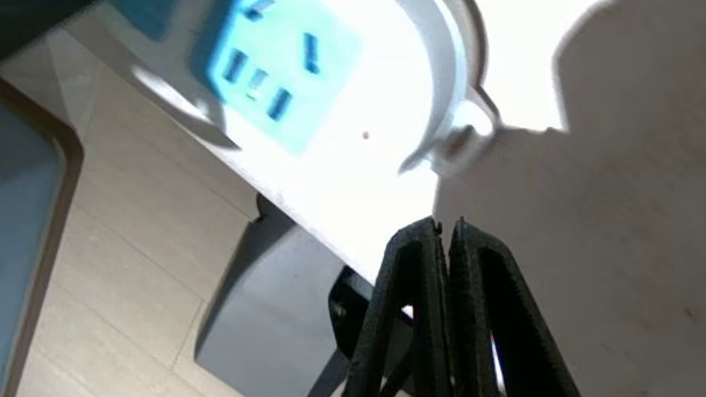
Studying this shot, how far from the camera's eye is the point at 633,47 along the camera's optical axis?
6.26 inches

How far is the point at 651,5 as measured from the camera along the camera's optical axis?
154 millimetres

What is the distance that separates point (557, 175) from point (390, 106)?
1.67 inches

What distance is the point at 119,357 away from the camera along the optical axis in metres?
1.40

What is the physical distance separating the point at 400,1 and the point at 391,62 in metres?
0.01

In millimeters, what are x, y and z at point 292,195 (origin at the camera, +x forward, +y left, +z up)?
(209, 17, 1)

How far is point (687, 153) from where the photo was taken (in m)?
0.16

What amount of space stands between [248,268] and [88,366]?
30.26 inches

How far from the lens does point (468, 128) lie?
0.608 ft

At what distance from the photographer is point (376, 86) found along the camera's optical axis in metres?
0.18

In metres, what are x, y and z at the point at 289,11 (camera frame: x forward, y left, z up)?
(0.180, 0.015, 0.043)

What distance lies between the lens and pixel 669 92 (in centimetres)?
15.9

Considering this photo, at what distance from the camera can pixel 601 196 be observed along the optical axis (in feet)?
0.57

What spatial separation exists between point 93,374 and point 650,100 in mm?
1462

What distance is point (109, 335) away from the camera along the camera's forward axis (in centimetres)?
138.7

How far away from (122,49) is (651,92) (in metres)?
0.14

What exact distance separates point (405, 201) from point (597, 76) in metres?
0.06

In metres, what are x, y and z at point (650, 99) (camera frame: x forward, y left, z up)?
(0.161, -0.063, 0.021)
